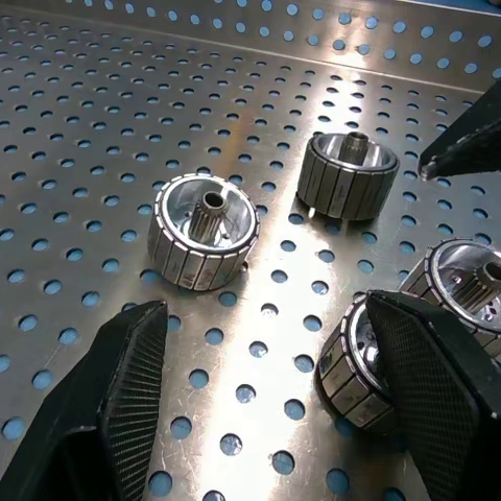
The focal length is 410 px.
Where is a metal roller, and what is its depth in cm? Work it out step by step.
Pixel: (348, 172)
Edge pixels: (304, 160), (390, 189)
Apparent size = sqrt((390 - 304)^2 + (189 - 160)^2) = 91 px
Actual size ≈ 3.6 cm
Depth = focal length * actual size / apparent size = 410 * 3.6 / 91 = 16.2 cm
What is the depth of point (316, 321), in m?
0.142
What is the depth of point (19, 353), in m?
0.127
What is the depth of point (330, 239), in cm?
16.6
